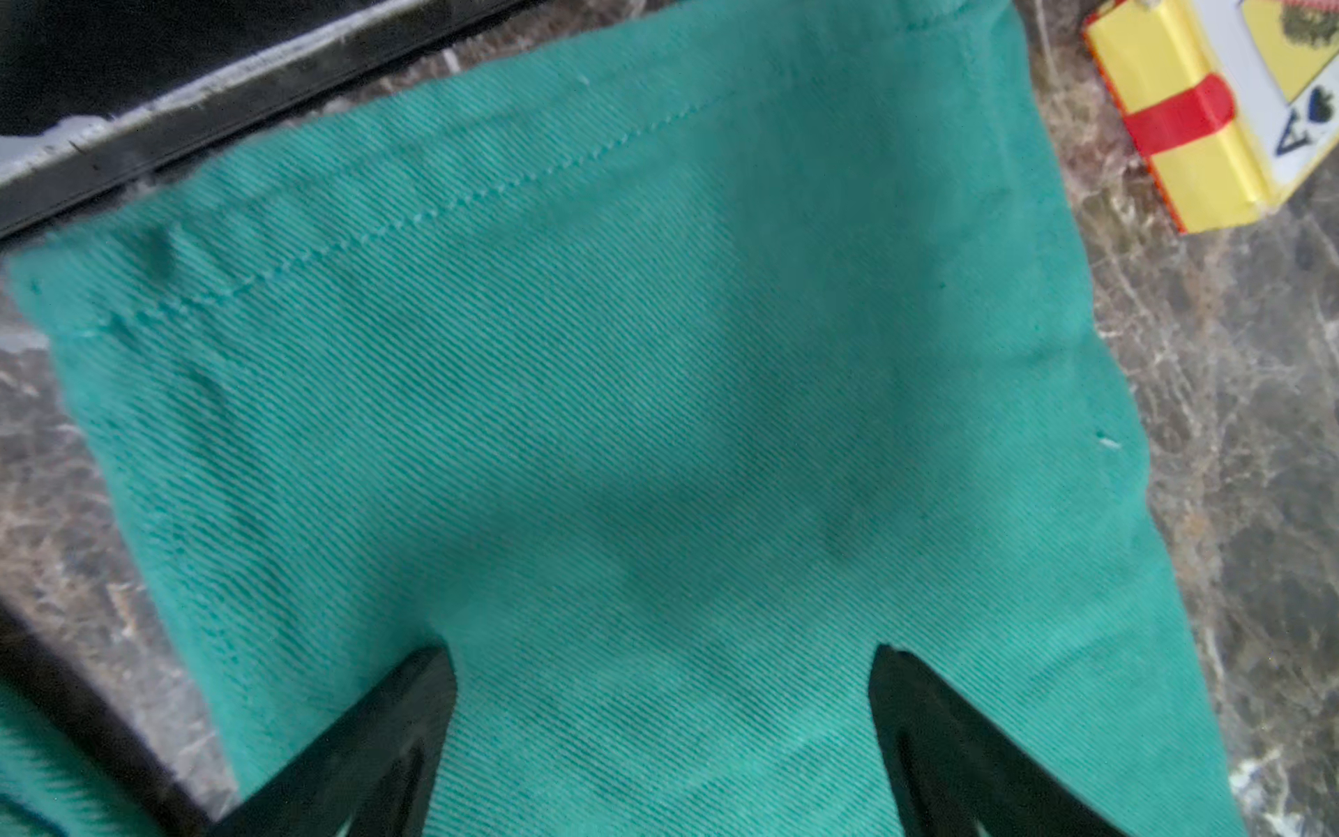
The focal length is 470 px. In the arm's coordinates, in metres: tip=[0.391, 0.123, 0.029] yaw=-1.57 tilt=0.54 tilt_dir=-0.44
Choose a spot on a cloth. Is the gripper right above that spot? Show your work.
Cloth: pixel (602, 364)
Spot straight below the gripper: (651, 653)
Offset right in the image ≈ -0.011 m
Offset up in the image ≈ 0.060 m
Image right, in the arm's axes = (cos(yaw), sin(yaw)) = (cos(-1.57), sin(-1.57)) = (0.001, -1.000)
Image up, in the arm's axes = (-sin(yaw), cos(yaw)) = (1.000, 0.001)
Move = offset right * image right + offset up * image up = -0.011 * (0.001, -1.000) + 0.060 * (1.000, 0.001) = (0.060, 0.011) m
Goal = tip + move = (0.391, 0.123) + (0.060, 0.011) = (0.451, 0.134) m
Distance to move = sqrt(0.060^2 + 0.011^2) = 0.061 m
Lined up (within 0.02 m)? 0.061 >= 0.02, so no
